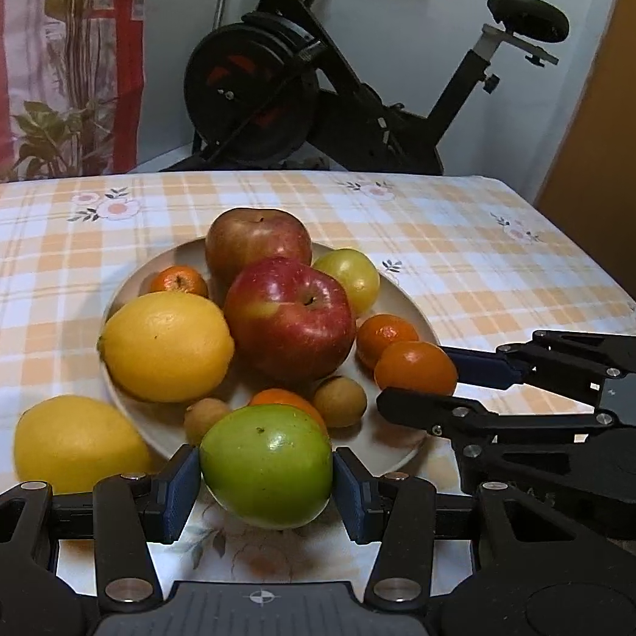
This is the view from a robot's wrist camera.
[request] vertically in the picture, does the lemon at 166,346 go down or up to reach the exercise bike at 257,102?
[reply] up
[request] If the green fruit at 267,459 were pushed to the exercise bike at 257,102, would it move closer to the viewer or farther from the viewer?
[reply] farther
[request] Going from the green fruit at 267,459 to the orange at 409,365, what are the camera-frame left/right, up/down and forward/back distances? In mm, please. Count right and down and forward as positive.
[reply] +71, -24, +85
